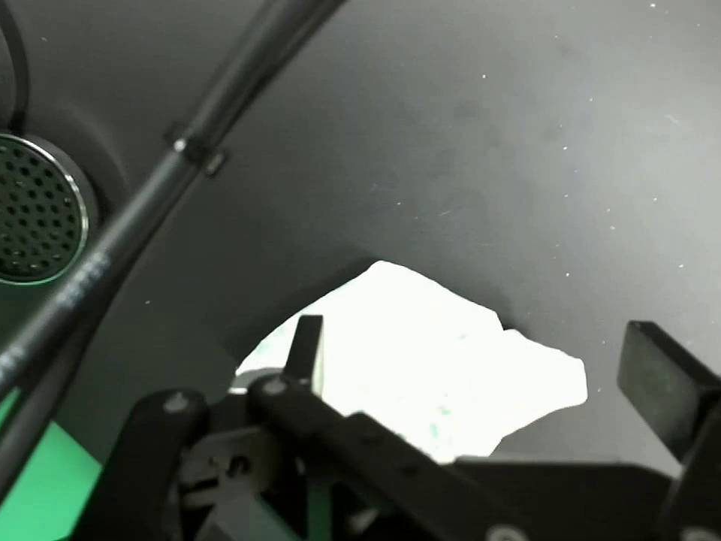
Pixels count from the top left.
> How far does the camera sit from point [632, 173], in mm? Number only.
330
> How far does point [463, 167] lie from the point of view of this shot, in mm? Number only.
333
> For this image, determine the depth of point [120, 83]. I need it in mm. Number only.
324
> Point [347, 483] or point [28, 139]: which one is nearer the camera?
point [347, 483]
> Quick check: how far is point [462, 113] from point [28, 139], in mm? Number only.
247
